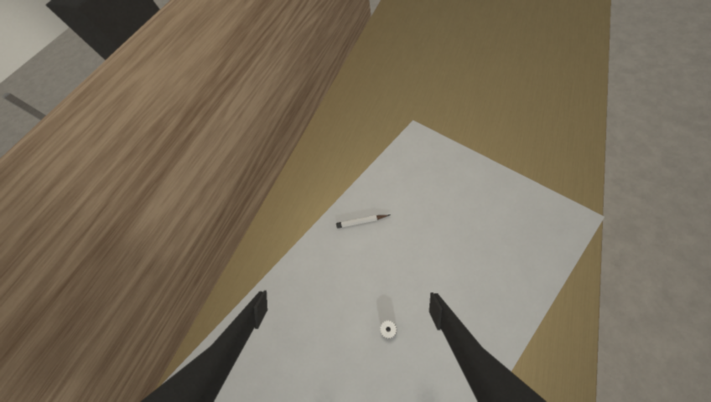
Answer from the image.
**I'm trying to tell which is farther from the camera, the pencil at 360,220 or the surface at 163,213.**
The surface at 163,213.

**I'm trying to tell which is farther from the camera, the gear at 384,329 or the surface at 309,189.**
The surface at 309,189.

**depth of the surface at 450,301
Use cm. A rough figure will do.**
37 cm.

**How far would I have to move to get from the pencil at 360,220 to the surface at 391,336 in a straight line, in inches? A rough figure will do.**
7 in.

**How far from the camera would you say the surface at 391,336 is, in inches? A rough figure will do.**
14 in.

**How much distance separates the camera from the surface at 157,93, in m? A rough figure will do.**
0.49 m.

